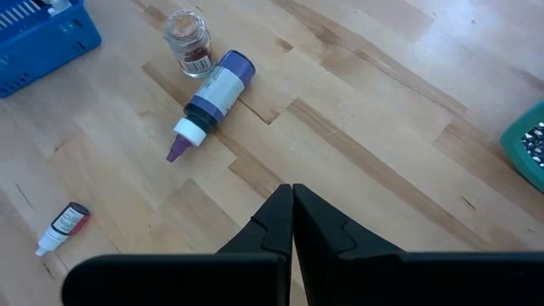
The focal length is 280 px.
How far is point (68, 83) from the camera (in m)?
0.304
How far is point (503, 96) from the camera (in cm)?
26.9
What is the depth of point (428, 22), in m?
0.304
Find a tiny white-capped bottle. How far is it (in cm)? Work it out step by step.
Location: (70, 220)
Edge pixels: (52, 223), (67, 238)
Size in pixels = √((67 - 52)² + (238 - 223)²) = 21 px
Real size ≈ 1.8 cm
Distance from the camera = focal length · real size / size in pixels = 280 · 1.8 / 21 = 24.0 cm
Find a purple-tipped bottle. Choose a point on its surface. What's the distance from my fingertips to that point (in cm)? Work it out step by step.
Where the fingertips would meet: at (299, 200), depth ≈ 10.9 cm
Purple-tipped bottle: at (208, 106), depth ≈ 24.8 cm
Ahead = object depth - fingertip depth = 24.8 - 10.9 = 13.9 cm
Right of the fingertips ≈ -6.8 cm
Down from the fingertips ≈ -6.1 cm
Distance = √(ahead² + right² + down²) = √(13.9² + (-6.8)² + (-6.1)²) = 16.6 cm
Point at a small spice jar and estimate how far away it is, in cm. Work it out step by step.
Location: (185, 30)
Edge pixels: (174, 53), (208, 33)
Size in pixels = √((208 - 174)² + (53 - 33)²) = 39 px
Real size ≈ 3.7 cm
Distance from the camera = focal length · real size / size in pixels = 280 · 3.7 / 39 = 26.6 cm
